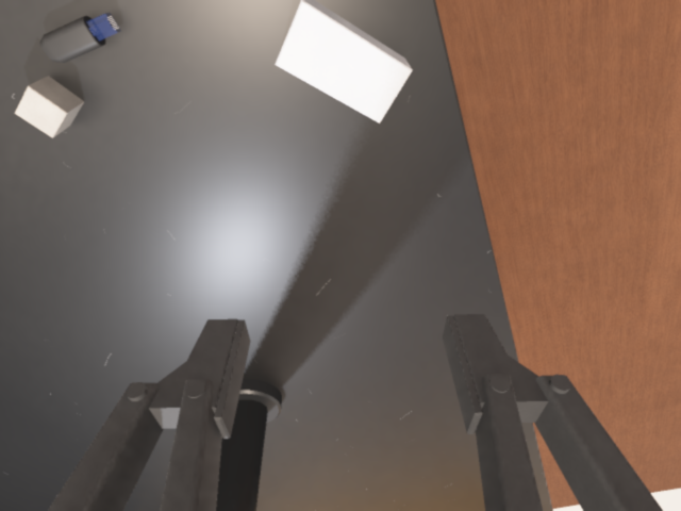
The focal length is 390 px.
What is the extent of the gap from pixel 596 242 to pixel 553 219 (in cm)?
24.3

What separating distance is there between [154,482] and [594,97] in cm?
154.4

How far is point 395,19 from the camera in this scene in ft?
0.868

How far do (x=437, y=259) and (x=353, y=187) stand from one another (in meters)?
0.123

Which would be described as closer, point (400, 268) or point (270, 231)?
point (270, 231)

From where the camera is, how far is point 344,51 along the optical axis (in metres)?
0.245

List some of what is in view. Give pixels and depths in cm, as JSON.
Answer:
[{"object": "cube", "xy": [49, 106], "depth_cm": 27.0}, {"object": "plug", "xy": [79, 37], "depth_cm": 25.4}, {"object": "block", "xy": [343, 61], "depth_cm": 24.8}]

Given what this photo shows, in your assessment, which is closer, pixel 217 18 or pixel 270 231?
pixel 217 18

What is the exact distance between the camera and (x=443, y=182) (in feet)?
1.131

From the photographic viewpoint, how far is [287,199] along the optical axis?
352 millimetres

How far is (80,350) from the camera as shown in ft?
1.574

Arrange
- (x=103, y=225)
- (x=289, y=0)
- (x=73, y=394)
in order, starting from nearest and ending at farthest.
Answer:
(x=289, y=0) → (x=103, y=225) → (x=73, y=394)

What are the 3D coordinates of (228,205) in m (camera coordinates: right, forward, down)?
(-0.103, 0.354, -0.045)

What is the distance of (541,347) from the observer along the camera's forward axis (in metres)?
2.008

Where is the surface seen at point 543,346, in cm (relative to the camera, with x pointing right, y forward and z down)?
(104.8, 200.3, 47.0)

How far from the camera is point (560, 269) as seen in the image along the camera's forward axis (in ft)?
5.467

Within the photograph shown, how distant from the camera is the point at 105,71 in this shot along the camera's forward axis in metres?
0.280

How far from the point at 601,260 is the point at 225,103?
5.905 ft
